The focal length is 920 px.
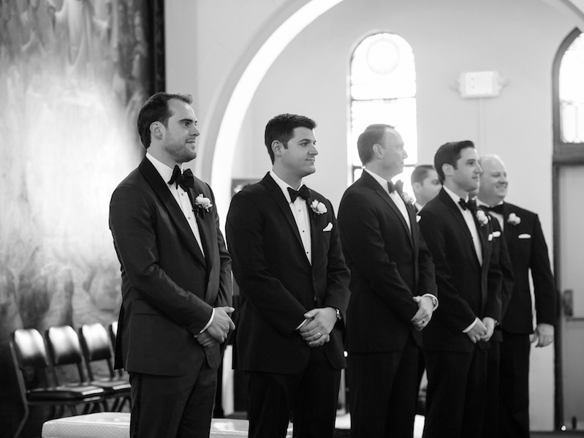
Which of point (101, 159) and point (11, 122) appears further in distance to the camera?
point (101, 159)

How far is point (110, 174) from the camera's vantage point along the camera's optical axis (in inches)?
288

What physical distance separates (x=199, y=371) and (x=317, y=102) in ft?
22.3

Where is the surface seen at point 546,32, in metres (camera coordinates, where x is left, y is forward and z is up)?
(-2.58, 9.29, 1.89)

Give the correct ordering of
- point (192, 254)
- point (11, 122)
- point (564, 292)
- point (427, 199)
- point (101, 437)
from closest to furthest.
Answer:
point (192, 254)
point (101, 437)
point (11, 122)
point (427, 199)
point (564, 292)

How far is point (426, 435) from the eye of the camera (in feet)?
16.0

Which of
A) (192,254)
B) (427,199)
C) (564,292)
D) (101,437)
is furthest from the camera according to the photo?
(564,292)

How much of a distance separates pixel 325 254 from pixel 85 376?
3.61 metres

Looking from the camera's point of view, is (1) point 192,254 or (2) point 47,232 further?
(2) point 47,232

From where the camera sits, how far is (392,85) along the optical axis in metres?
9.92

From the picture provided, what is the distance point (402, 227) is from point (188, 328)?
1.54 m

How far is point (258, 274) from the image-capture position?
12.6ft

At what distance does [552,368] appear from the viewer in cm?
921

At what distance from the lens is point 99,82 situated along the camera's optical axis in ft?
23.7

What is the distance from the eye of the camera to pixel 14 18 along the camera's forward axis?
6165mm

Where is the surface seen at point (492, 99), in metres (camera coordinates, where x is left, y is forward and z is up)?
(-2.06, 9.44, 1.23)

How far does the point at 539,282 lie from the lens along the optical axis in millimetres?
6186

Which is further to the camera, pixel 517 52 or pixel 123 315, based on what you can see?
pixel 517 52

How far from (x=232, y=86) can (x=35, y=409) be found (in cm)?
296

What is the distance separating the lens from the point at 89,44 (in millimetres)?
7088

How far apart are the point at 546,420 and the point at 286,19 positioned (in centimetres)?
481

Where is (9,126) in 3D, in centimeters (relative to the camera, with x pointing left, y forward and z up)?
(187, 607, 61)

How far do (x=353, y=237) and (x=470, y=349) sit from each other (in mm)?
979
